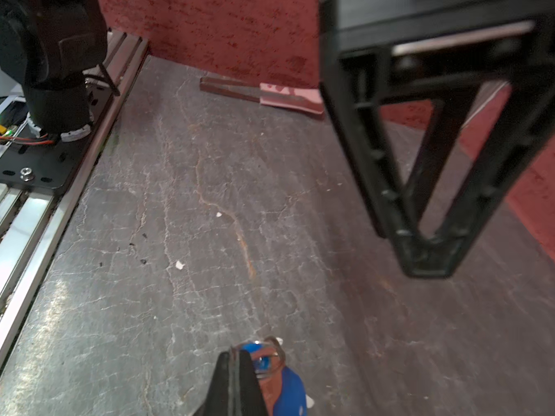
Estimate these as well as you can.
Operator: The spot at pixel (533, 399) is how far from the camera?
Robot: About 33.3 centimetres
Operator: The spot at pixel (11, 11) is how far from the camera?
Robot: About 18.8 centimetres
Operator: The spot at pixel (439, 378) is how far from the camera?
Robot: About 30.3 centimetres
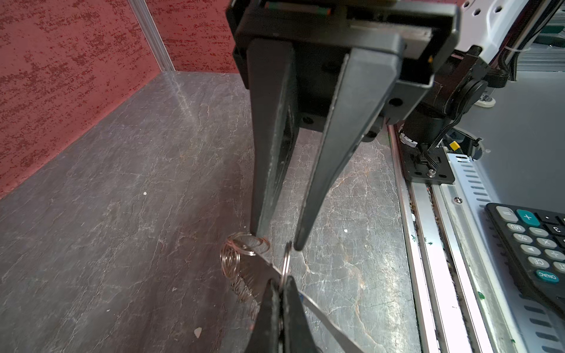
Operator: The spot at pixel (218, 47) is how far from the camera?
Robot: About 65.7 centimetres
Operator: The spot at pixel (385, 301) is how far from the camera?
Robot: About 22.7 centimetres
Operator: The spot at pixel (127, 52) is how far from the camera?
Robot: About 60.6 centimetres
